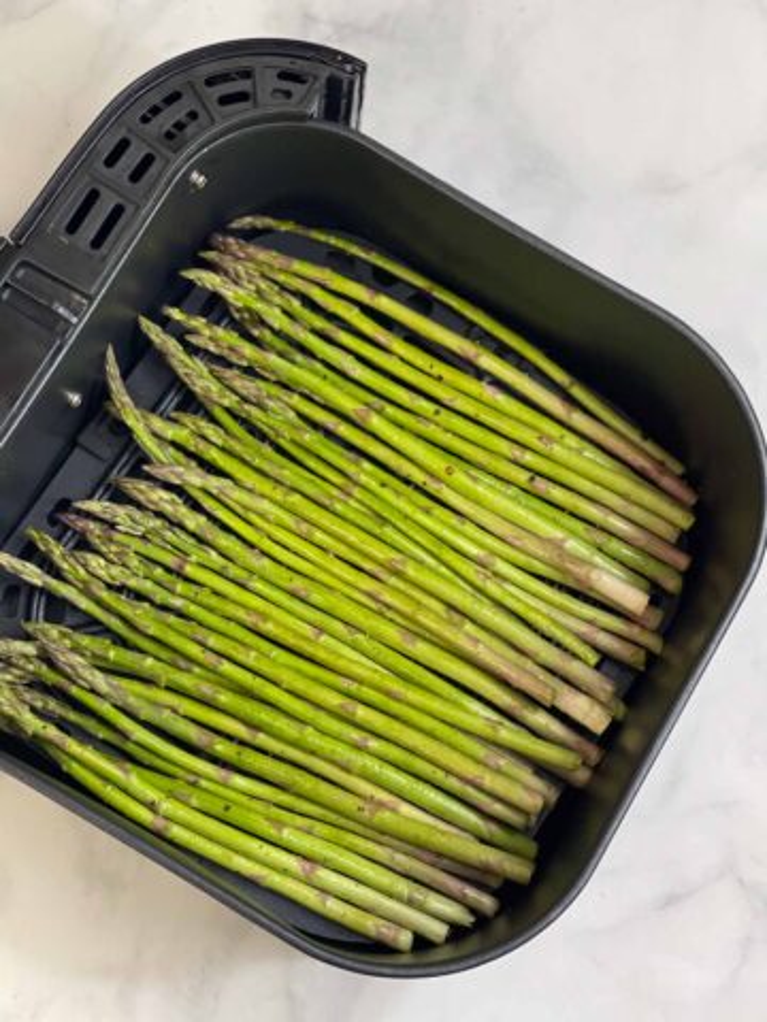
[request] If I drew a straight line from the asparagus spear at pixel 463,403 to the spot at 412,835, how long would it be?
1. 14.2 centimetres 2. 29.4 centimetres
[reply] 1
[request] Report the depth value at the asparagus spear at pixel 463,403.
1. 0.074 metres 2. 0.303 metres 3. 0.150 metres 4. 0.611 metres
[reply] 4
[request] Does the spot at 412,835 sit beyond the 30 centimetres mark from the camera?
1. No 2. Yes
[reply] 2
